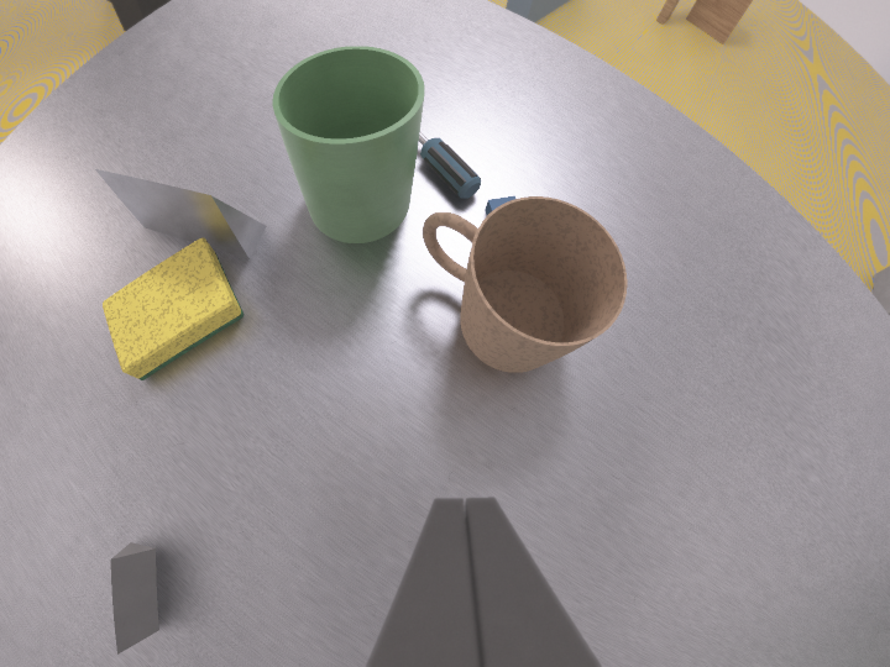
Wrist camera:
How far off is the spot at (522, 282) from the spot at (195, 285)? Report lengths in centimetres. 25.8
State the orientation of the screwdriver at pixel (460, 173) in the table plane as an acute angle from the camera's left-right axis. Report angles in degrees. 52
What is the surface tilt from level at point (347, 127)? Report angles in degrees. 88
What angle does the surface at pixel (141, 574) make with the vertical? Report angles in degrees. 0
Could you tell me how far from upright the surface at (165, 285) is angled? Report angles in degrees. 90
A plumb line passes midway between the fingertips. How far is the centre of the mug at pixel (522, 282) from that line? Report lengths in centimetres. 14.8
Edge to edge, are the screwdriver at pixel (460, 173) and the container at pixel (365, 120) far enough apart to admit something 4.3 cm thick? no
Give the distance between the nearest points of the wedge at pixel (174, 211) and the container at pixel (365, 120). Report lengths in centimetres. 3.9
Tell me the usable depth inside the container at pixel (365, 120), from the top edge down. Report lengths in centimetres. 12.7
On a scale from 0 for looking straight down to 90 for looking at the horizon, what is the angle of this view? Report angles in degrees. 19
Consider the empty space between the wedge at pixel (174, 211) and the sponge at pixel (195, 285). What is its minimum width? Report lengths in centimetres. 0.4
